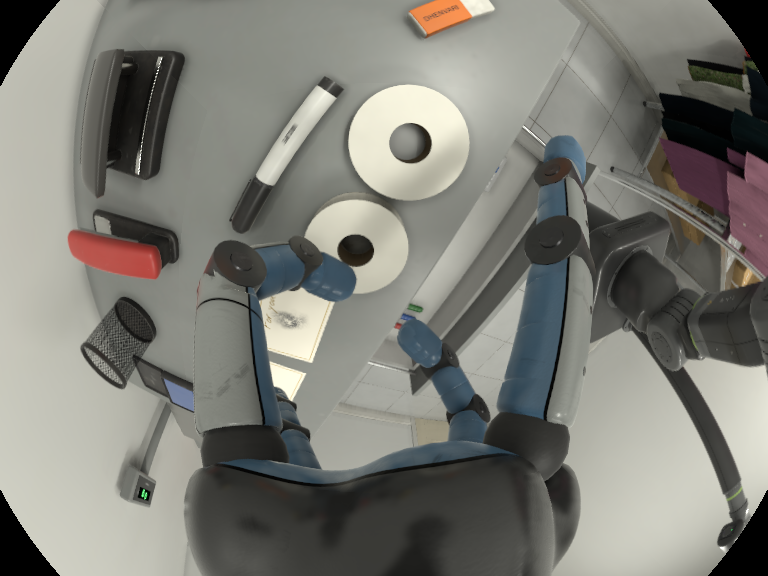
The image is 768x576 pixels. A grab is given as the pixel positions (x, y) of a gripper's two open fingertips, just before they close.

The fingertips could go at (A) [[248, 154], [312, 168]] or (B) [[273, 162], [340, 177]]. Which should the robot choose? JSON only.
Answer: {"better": "A", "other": "finger_hits_object"}

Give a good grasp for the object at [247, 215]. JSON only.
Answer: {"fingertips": [[261, 145], [300, 173]]}

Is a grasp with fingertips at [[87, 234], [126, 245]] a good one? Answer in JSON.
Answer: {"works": false, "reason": "too_narrow"}

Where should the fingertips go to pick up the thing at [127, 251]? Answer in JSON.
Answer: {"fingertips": [[114, 208], [128, 277]]}

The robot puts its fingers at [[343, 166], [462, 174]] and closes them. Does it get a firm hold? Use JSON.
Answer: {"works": true}

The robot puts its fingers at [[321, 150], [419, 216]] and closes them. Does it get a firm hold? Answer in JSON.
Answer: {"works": false, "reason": "slips"}

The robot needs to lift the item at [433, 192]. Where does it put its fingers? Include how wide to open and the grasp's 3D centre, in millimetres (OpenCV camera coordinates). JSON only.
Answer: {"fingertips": [[406, 202], [441, 89]], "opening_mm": 90, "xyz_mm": [28, -101, 166]}

